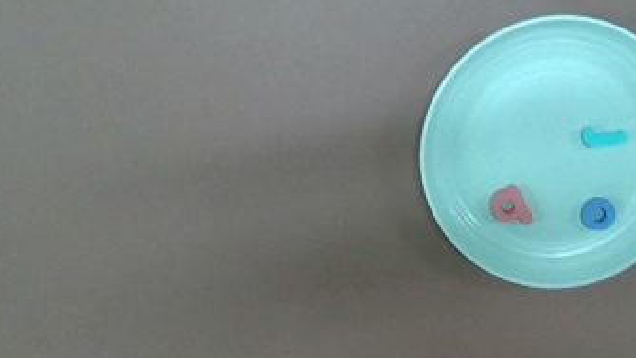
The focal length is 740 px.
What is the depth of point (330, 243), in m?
0.560
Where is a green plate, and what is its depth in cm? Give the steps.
Position in the image: (513, 167)
Edges: (559, 16), (559, 286)
Size in pixels = 286 - 16 = 270 px
Physical size ≈ 19.7 cm
Distance from the camera = focal length · physical size / size in pixels = 740 · 19.7 / 270 = 54.0 cm
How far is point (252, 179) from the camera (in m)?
0.548
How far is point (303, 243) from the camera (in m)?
0.560
